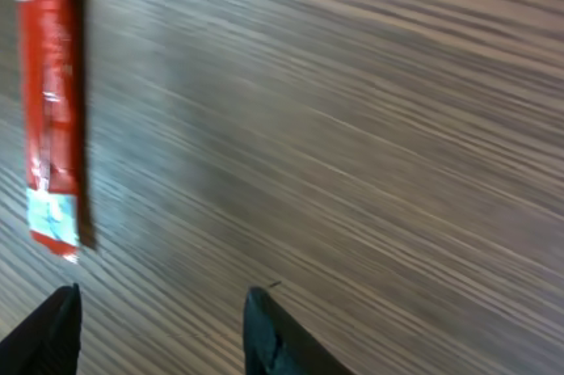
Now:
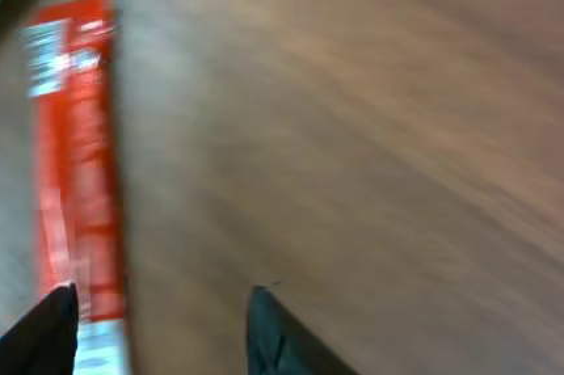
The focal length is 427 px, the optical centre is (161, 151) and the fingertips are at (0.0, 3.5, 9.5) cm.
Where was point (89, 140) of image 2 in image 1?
[54, 51]
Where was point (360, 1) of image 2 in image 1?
out of view
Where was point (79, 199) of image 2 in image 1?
[45, 102]
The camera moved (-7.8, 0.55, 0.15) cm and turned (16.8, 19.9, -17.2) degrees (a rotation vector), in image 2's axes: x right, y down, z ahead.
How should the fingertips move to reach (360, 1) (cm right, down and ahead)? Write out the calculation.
Same point in image 1: out of view, so can't triangulate
Depth by eye ≈ 15.8 cm
Right of the camera = (x - centre x) * depth / focal length = (360 - 161) * 15.8 / 427 = 7.4 cm
Down from the camera = (y - centre y) * depth / focal length = (1 - 151) * 15.8 / 427 = -5.6 cm
Offset = (right, down, depth) - fingertips = (7.4, -5.6, 15.8) - (0.0, 3.5, 9.5) = (7.4, -9.1, 6.3) cm
Is that point where the fingertips would close? no
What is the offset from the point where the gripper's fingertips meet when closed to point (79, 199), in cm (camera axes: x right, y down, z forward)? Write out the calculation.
Same point in image 1: (45, 102)
Lens distortion: small
With the camera's turn undone = (45, 102) rotated by (-16.8, -19.9, 17.2) degrees = (-132, 167)
Parallax in x = -132 - 79 = -211 px
Pixels from centre = -132 - 161 = -293 px
Depth = (focal length * move right - pixels from centre * move ahead) / parallax = (427 * (-7.8) - (-293) * 0.15) / (-211) = (-3330.6 - (-43.95)) / (-211) = -3286.65 / (-211) = 15.6 cm
Right of the camera = (x - centre x) * depth / focal length = (79 - 161) * 15.6 / 427 = -3.0 cm
Down from the camera = (y - centre y) * depth / focal length = (199 - 151) * 15.6 / 427 = 1.8 cm
Offset = (right, down, depth) - fingertips = (-3.0, 1.8, 15.6) - (0.0, 3.5, 9.5) = (-3.0, -1.7, 6.1) cm
Is that point where the fingertips would close? no
